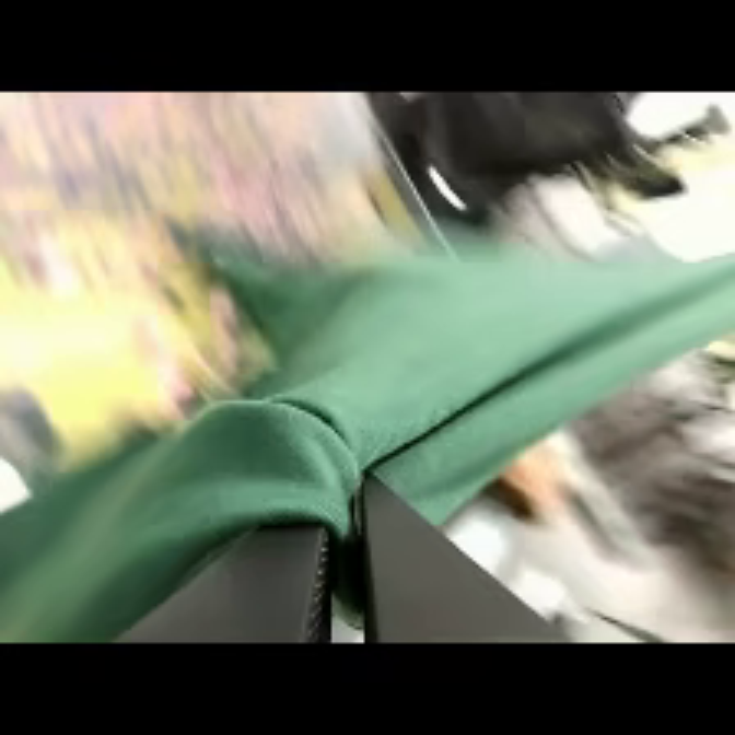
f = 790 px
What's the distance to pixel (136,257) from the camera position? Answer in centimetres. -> approximately 69.2 centimetres
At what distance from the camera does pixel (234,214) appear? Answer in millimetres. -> approximately 828 millimetres
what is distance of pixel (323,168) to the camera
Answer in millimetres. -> approximately 1020 millimetres
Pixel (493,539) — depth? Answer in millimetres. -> approximately 965 millimetres
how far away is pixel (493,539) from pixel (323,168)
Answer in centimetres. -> approximately 51.7 centimetres
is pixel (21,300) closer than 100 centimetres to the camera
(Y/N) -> Y
